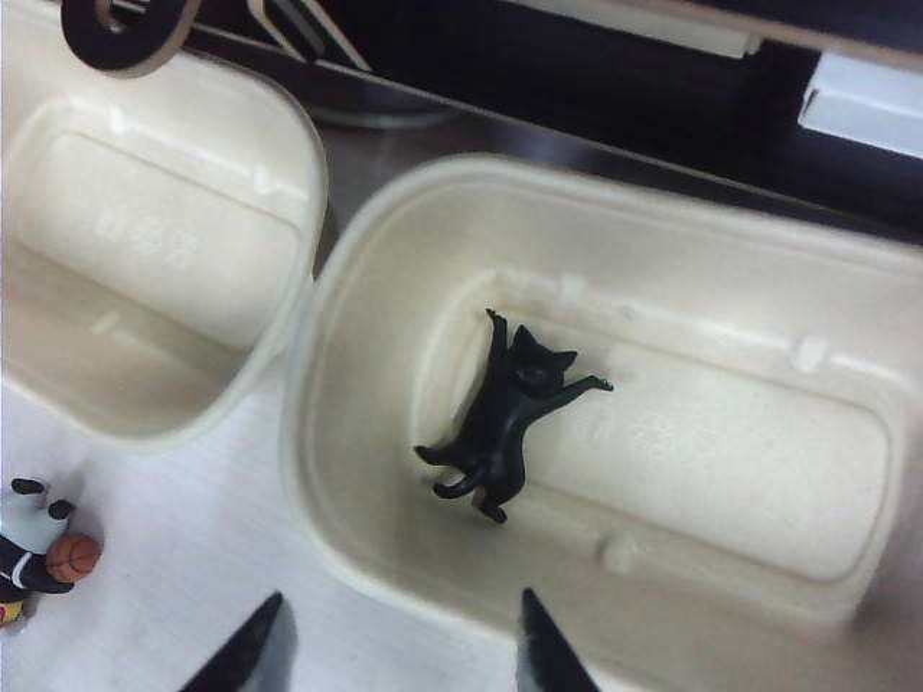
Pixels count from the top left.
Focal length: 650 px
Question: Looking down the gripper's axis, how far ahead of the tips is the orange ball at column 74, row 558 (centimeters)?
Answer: 9.0 cm from the fingertips.

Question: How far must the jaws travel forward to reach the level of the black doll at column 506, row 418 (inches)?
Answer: 3.6 in or so.

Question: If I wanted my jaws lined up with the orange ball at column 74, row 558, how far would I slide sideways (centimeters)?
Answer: 13.0 cm left, approximately.

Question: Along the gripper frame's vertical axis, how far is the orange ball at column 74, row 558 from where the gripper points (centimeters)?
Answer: You'd move 10.1 cm down.

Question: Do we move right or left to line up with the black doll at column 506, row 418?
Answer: Pretty sure it's right.

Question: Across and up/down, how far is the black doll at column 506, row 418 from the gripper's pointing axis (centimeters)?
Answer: Move the gripper 1.8 cm right and 3.7 cm down.

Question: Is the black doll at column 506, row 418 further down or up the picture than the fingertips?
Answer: In the picture, the black doll at column 506, row 418 appears further up.

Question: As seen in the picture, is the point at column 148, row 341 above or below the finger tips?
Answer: In the picture, the point at column 148, row 341 is above the finger tips.

